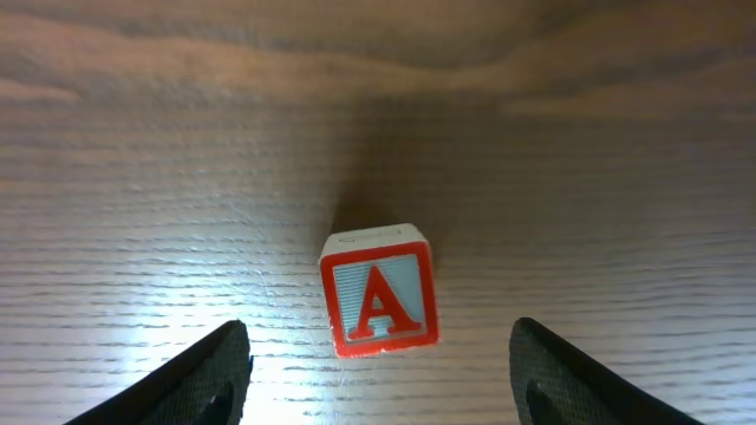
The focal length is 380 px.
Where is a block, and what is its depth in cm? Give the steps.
Location: (376, 263)
Edges: (326, 298), (433, 282)
Size in pixels = sqrt((433 - 326)^2 + (298 - 282)^2) = 108 px
Physical size: about 2.9 cm
Distance = focal length * physical size / size in pixels = 380 * 2.9 / 108 = 10.2 cm
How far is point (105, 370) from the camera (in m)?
0.132
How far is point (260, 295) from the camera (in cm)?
13.1
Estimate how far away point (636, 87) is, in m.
0.129
